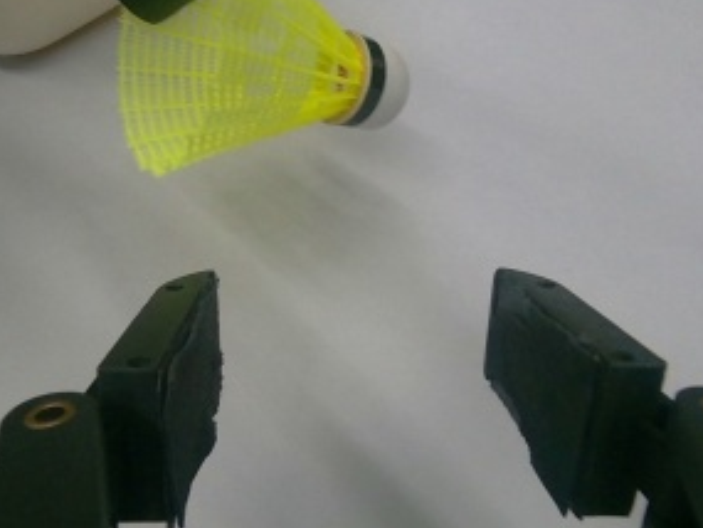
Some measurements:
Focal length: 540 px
Between point (x=159, y=196) and point (x=583, y=366), the object deeper in the scene is point (x=159, y=196).
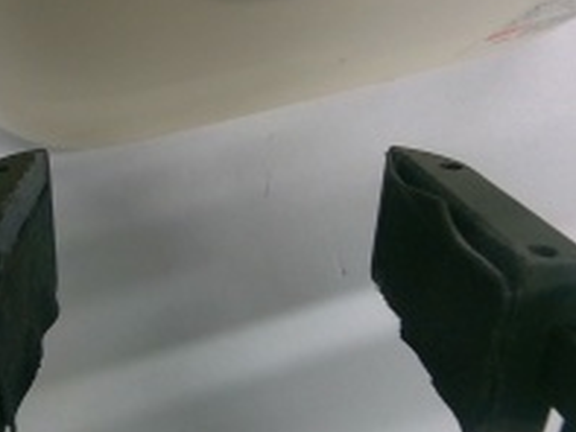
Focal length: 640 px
Between point (x=393, y=115) and point (x=112, y=162), the object deeper in the scene is point (x=393, y=115).
